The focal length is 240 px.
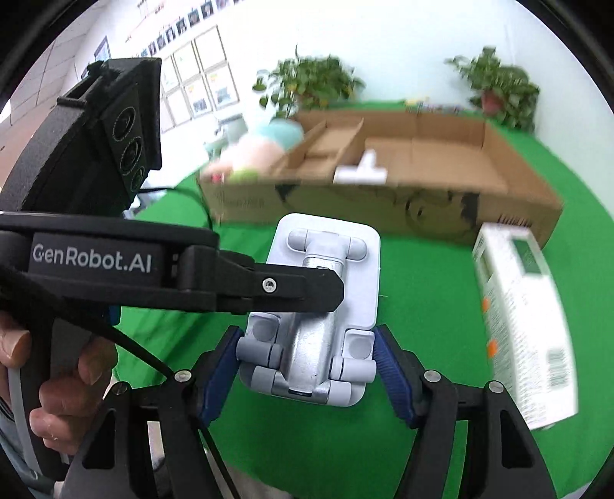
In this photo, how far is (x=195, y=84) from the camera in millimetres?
1299

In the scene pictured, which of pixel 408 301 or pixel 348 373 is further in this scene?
pixel 408 301

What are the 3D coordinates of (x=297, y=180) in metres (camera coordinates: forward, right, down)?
(0.229, -0.009, -0.086)

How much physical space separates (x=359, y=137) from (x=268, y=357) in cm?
38.4

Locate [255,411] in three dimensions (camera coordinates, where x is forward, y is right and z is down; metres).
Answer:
(0.152, -0.038, 0.110)

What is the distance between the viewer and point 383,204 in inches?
8.65

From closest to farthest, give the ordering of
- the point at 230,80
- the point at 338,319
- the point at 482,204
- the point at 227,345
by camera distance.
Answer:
the point at 227,345 → the point at 338,319 → the point at 482,204 → the point at 230,80

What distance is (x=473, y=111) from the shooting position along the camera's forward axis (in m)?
0.795

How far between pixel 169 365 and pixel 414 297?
0.238 meters

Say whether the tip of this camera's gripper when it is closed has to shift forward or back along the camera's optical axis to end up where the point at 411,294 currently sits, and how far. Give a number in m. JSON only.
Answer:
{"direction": "forward", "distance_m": 0.064}

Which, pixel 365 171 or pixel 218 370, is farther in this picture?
pixel 365 171

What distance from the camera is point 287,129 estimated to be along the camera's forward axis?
13.10 inches

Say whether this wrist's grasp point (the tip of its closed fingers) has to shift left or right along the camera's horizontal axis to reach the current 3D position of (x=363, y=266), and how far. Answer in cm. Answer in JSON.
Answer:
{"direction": "right", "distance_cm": 3.1}

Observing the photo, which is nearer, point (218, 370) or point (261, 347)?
point (218, 370)

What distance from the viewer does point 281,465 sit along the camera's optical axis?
11.9 cm

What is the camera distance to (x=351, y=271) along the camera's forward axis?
127 millimetres

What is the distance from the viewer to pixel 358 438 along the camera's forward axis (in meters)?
0.125

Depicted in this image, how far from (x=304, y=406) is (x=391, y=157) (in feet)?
1.362

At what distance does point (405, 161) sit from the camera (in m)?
0.368

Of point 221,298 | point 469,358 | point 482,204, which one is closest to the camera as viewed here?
point 221,298

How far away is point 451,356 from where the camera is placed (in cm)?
14.7

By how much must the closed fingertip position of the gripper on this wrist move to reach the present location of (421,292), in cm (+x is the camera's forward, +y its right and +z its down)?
(6.3, 10.1, -1.3)

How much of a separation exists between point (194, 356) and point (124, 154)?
17.9cm

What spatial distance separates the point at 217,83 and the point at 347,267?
1.872 m

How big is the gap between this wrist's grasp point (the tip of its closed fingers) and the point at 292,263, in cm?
3.9

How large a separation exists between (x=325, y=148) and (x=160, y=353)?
36.0 cm

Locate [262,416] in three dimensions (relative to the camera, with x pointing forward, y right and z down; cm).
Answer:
(14.8, -3.2, 11.1)
